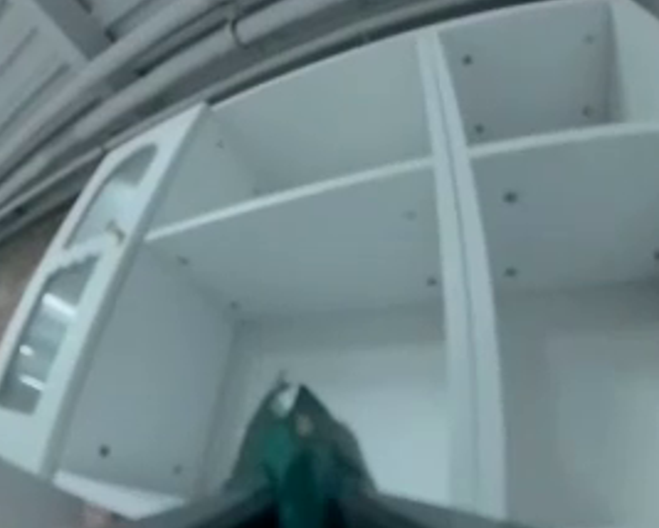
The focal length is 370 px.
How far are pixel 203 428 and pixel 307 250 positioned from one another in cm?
32.0

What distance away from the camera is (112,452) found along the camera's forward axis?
1.198ft

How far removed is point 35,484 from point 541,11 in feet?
3.564

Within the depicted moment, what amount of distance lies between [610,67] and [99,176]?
93.5 centimetres

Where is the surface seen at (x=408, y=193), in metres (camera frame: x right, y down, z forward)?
(0.077, -0.069, 0.363)

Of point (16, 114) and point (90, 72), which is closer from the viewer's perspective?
point (90, 72)

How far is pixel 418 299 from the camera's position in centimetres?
50.9

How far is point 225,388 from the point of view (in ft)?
1.857

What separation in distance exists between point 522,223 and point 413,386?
0.235 meters

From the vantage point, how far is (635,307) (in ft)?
1.309

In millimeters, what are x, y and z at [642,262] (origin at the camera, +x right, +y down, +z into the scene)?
(381, -12, 386)

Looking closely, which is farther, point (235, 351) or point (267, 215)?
point (235, 351)

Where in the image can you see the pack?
(302, 474)

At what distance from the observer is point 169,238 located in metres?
0.461

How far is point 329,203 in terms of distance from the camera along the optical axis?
0.387 m

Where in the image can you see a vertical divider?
(462,282)

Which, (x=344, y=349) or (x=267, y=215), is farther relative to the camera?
(x=344, y=349)

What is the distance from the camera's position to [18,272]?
1583 mm

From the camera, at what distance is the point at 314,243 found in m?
0.440
